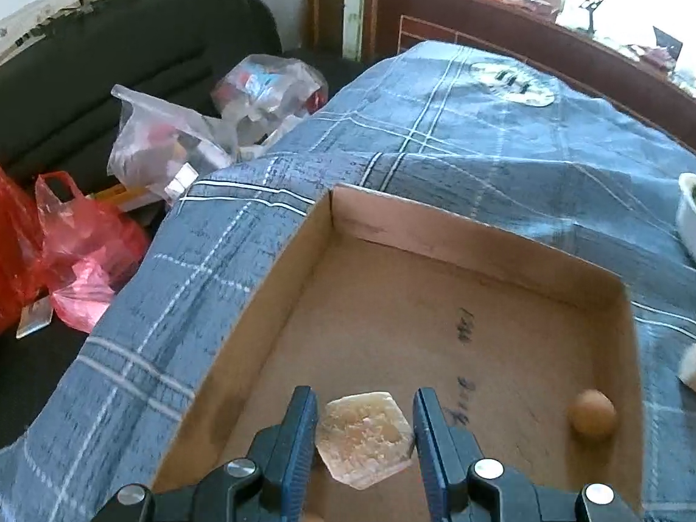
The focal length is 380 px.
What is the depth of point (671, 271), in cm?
24.7
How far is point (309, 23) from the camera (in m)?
1.024
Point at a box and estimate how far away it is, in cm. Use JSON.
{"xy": [391, 293], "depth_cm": 21.9}
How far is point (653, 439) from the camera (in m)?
0.172
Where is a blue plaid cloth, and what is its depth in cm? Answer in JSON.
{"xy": [573, 175], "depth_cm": 28.7}
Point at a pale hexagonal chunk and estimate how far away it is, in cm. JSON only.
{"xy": [363, 437], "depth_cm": 10.9}
